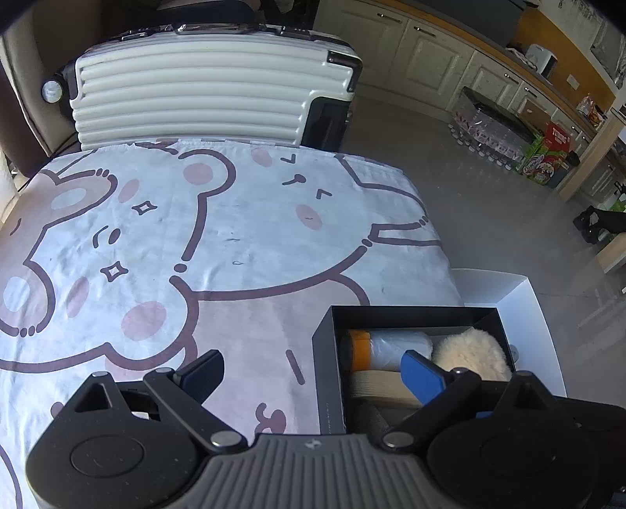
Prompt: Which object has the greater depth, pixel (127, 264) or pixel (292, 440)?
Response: Pixel (127, 264)

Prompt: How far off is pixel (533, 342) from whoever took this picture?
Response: 36.7 centimeters

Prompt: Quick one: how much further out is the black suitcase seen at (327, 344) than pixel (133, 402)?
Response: Not found

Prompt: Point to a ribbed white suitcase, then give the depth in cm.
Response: (204, 90), 37.0 centimeters

